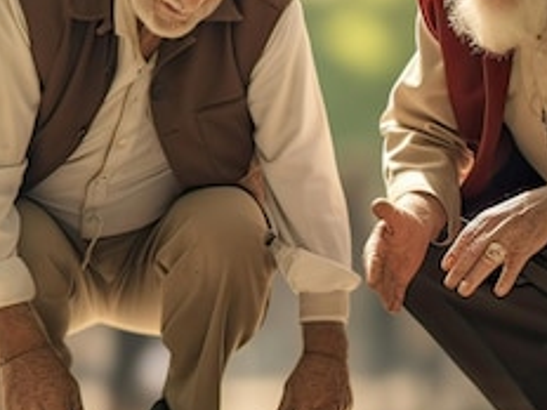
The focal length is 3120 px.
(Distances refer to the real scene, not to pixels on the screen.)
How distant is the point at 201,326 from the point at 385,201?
1.80ft

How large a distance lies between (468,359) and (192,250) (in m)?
0.74

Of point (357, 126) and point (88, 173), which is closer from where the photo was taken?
point (88, 173)

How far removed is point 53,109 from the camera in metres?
7.30

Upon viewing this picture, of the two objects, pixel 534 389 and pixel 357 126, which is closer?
pixel 534 389

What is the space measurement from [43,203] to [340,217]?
2.37 ft

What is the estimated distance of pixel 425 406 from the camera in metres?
20.6

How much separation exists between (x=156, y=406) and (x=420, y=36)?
43.1 inches

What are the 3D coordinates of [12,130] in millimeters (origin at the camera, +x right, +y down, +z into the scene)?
(-602, -172, 7226)

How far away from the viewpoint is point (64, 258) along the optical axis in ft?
24.2

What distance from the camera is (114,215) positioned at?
296 inches

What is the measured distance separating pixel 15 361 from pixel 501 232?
113 centimetres

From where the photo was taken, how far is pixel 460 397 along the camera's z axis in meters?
20.3

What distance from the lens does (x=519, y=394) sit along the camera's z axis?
7450 mm

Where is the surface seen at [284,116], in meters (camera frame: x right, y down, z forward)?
(0.03, -0.21, 7.36)

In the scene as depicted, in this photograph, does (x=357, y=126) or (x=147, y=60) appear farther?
(x=357, y=126)

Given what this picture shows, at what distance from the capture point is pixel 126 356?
16.7m

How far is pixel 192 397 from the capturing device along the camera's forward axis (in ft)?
24.0

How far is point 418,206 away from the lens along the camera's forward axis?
7.26 meters

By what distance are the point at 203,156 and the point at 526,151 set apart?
767mm

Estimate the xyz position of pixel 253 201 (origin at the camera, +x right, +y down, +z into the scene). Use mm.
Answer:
(-47, -8, 7384)
